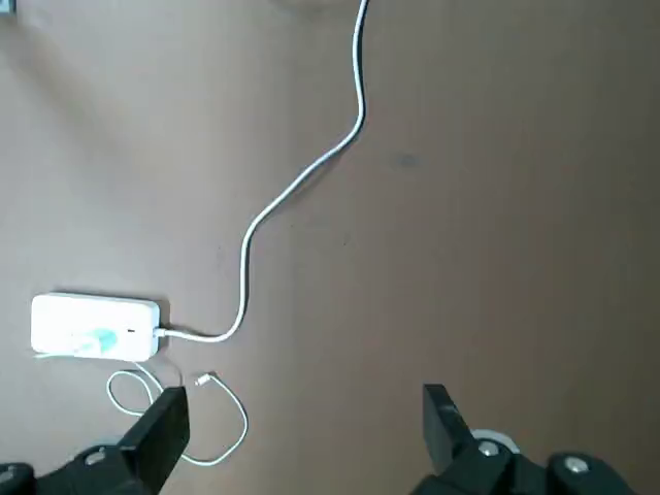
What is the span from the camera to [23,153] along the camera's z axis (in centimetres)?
60.3

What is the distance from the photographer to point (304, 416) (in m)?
0.63

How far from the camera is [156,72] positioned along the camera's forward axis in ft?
1.94

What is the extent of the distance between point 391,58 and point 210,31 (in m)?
0.27

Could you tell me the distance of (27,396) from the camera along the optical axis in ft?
2.08

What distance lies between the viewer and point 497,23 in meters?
0.58

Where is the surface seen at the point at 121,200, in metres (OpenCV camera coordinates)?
(-0.322, -0.075, 0.608)

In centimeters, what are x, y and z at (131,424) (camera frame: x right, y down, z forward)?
(-32.1, 28.2, 63.7)

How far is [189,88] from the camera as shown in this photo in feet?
1.94

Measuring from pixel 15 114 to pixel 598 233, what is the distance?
902mm

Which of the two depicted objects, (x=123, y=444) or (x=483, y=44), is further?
(x=483, y=44)

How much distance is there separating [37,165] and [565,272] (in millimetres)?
825

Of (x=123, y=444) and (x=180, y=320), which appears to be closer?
(x=123, y=444)

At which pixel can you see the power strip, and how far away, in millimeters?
(95, 327), 595 millimeters

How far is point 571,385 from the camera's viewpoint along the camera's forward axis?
62.5cm

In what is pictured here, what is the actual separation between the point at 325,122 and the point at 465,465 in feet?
1.84

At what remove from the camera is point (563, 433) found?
632mm

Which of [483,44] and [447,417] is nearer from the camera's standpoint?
[447,417]
